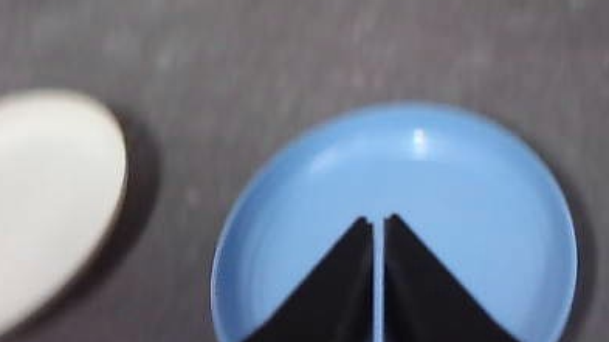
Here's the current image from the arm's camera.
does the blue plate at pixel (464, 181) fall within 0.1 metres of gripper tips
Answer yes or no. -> no
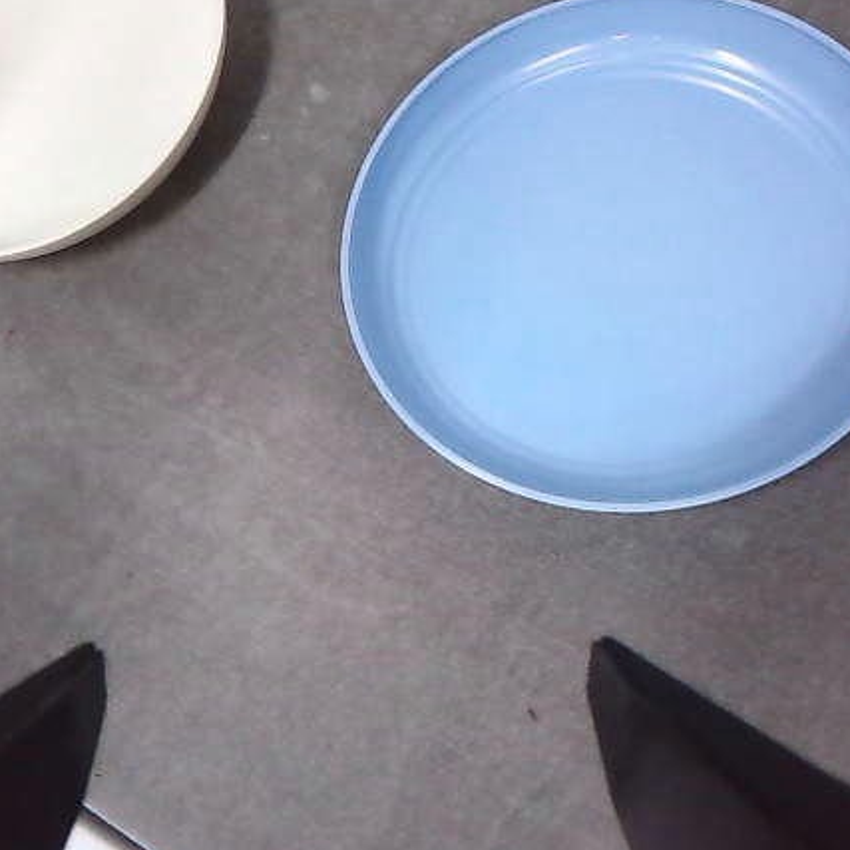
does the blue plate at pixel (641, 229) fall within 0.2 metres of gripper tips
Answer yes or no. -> no
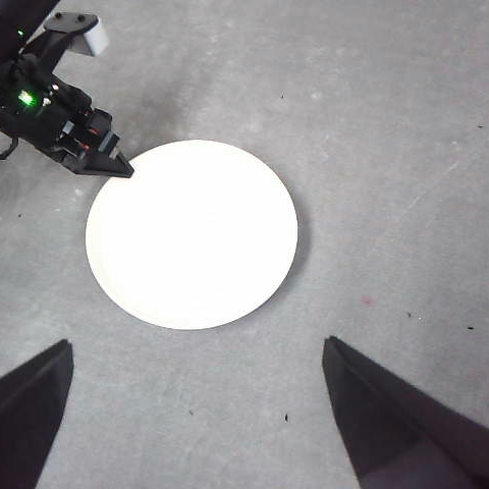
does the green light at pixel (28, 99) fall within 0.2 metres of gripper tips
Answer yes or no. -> no
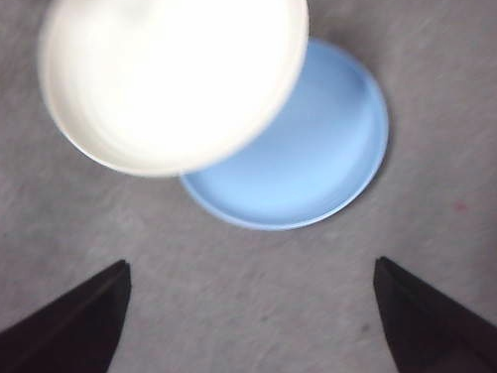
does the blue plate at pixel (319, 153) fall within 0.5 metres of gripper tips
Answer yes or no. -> yes
